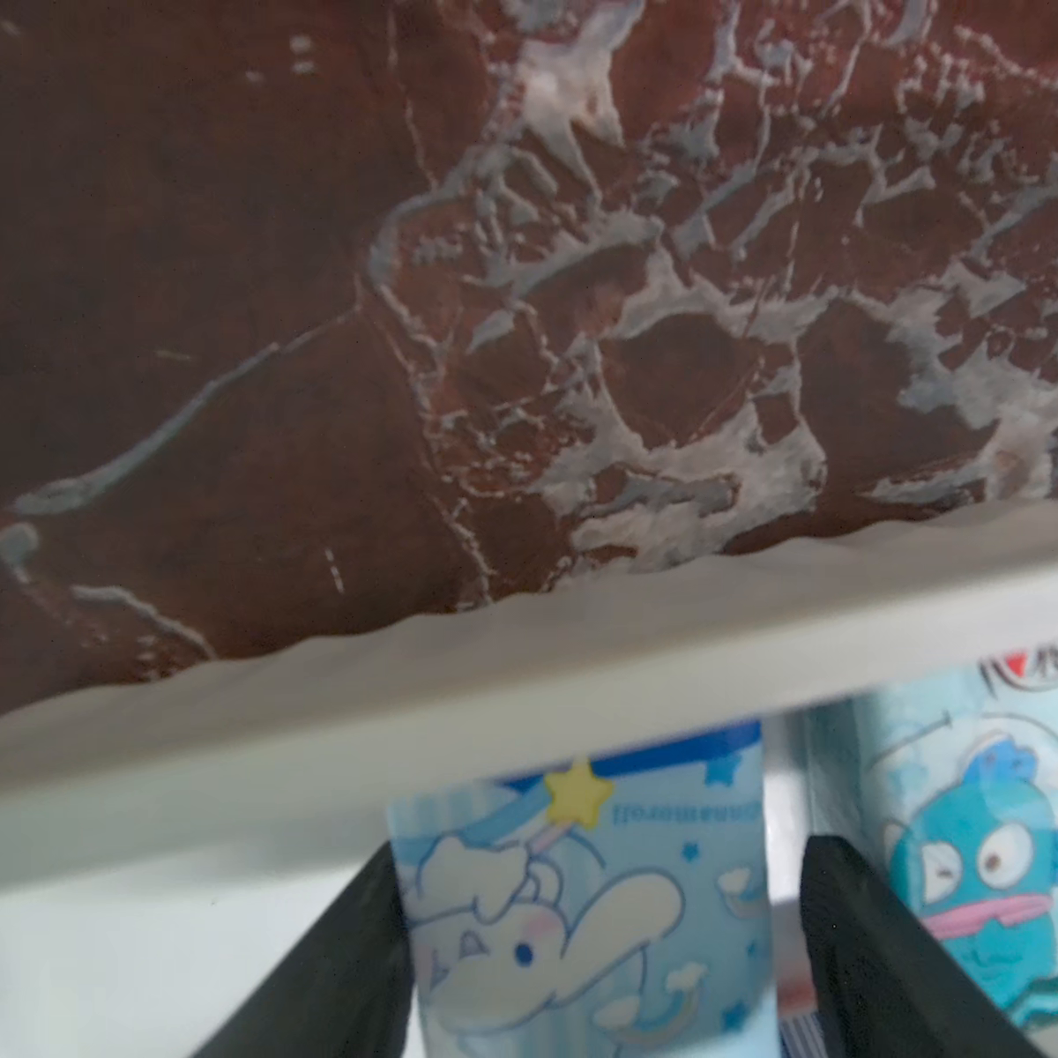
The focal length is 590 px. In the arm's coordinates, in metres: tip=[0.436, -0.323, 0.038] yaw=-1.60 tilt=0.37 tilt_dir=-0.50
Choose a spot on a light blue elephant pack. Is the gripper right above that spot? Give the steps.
Light blue elephant pack: pixel (571, 954)
Spot straight below the gripper: (613, 861)
Error right in the picture ≈ -0.009 m
Error up in the picture ≈ 0.002 m
Picture right, in the arm's axes = (cos(yaw), sin(yaw)) = (cos(-1.60), sin(-1.60)) = (-0.029, -1.000)
Picture up, in the arm's axes = (-sin(yaw), cos(yaw)) = (1.000, -0.029)
Move = error right * picture right + error up * picture up = -0.009 * (-0.029, -1.000) + 0.002 * (1.000, -0.029) = (0.002, 0.009) m
Goal = tip + move = (0.436, -0.323) + (0.002, 0.009) = (0.438, -0.314) m
Distance to move = sqrt(0.002^2 + 0.009^2) = 0.009 m
Lined up (within 0.02 m)? 0.009 < 0.02, so yes
